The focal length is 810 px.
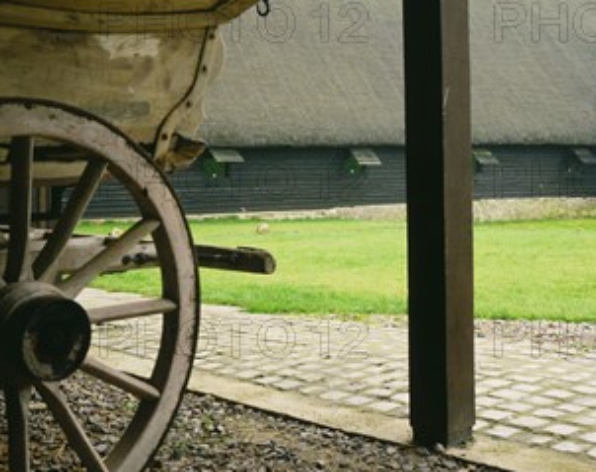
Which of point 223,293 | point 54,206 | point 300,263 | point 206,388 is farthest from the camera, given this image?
point 300,263

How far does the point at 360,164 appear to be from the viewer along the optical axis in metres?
22.4

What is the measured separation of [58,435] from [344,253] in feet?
30.7

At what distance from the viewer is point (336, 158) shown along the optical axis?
897 inches

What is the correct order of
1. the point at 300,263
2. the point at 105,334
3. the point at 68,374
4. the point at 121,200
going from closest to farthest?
the point at 68,374 < the point at 105,334 < the point at 300,263 < the point at 121,200

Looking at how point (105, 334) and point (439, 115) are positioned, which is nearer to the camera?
point (439, 115)

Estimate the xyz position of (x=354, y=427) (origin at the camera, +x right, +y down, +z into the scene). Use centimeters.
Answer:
(25, 85, 372)

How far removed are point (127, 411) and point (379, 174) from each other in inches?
776

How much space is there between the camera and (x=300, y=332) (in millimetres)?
6329

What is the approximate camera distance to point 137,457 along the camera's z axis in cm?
245

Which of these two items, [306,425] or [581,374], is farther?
[581,374]

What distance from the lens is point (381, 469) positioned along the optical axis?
10.5 ft

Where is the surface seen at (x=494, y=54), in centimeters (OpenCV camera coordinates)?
(680, -629, 2745)

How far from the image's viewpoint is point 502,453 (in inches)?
132

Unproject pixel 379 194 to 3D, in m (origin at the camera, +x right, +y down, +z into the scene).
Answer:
(2.37, -1.22, 23.38)

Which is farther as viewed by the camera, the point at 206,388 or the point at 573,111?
the point at 573,111

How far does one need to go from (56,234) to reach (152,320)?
4.82 meters

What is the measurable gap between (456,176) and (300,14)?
72.2 feet

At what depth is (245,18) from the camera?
22.4 m

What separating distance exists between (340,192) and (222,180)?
3778mm

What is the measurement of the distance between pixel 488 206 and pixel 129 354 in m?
20.2

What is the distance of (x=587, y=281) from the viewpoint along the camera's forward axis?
9.55 meters

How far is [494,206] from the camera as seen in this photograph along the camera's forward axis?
2443 cm
